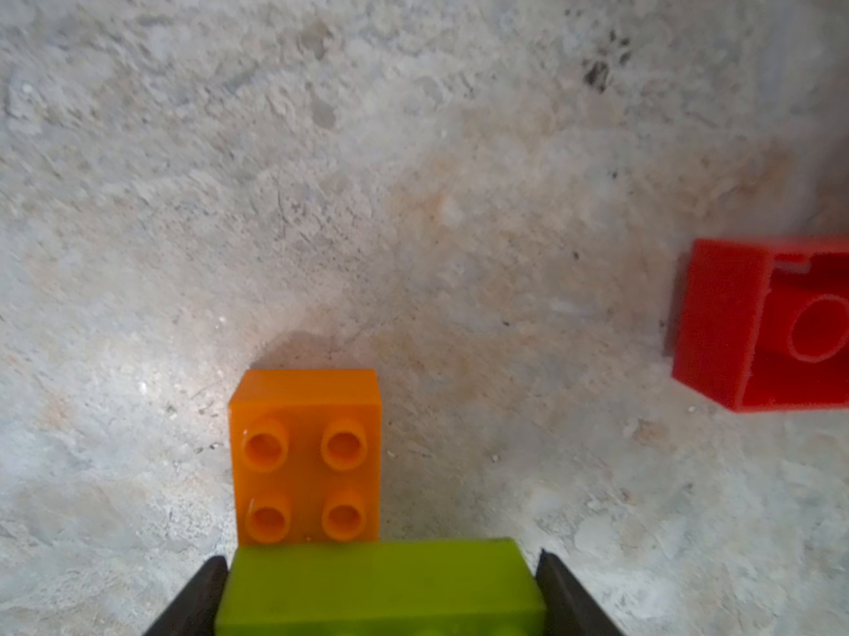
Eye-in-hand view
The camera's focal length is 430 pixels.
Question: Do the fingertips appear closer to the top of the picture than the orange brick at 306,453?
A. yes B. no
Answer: B

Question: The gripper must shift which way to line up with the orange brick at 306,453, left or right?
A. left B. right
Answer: A

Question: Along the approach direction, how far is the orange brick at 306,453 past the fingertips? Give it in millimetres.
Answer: 6 mm.

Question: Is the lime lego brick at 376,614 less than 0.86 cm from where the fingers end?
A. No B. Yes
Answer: A

